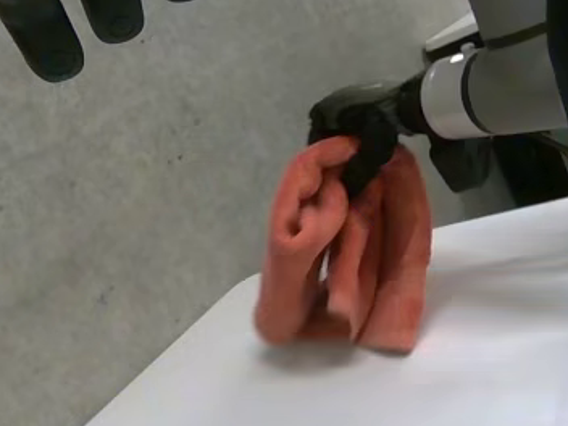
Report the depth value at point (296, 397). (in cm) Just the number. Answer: 55.7
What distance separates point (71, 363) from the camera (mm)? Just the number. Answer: 744
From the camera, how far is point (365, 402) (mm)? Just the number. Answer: 498
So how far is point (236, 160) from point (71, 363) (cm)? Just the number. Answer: 42.8
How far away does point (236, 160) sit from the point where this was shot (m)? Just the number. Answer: 1.037
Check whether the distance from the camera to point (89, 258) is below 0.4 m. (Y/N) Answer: N
